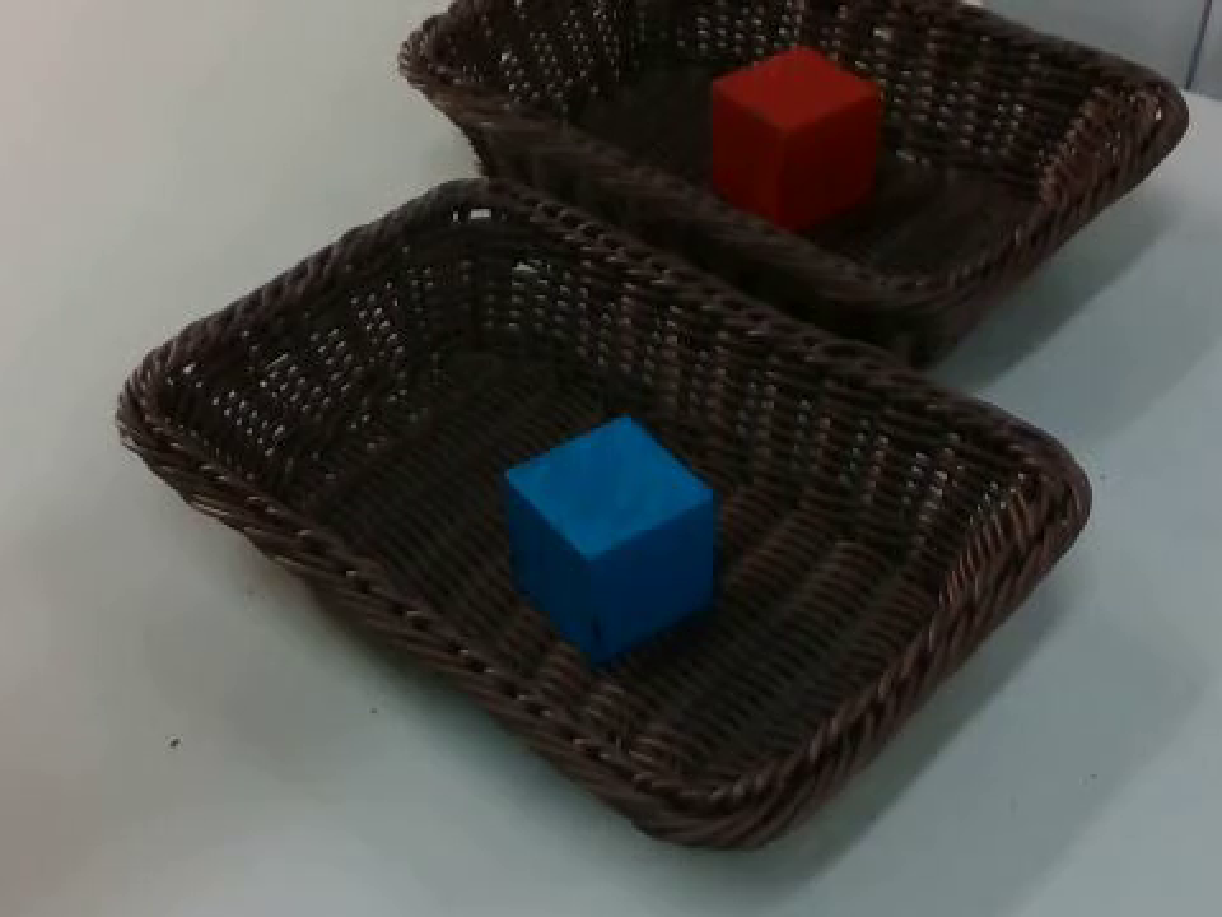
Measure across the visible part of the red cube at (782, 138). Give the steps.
Physical size ≈ 6.7 cm
Opposite edges: (714, 138), (879, 138)
Apparent size = 879 - 714 = 165 px
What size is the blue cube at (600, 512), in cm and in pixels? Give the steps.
Physical size ≈ 6.9 cm
Opposite edges: (563, 444), (663, 630)
Apparent size = sqrt((663 - 563)^2 + (630 - 444)^2) = 211 px
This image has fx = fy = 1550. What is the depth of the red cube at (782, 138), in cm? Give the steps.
Distance from the camera = focal length * physical size / apparent size = 1550 * 6.7 / 165 = 62.9 cm
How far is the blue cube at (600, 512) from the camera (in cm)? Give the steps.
Distance from the camera = focal length * physical size / apparent size = 1550 * 6.9 / 211 = 50.7 cm
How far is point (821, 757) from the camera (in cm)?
41.5
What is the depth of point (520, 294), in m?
0.610
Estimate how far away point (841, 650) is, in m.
0.506
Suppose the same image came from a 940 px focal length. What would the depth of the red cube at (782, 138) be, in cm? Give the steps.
Distance from the camera = focal length * physical size / apparent size = 940 * 6.7 / 165 = 38.2 cm
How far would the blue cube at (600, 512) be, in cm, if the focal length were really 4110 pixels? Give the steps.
Distance from the camera = focal length * physical size / apparent size = 4110 * 6.9 / 211 = 134.4 cm
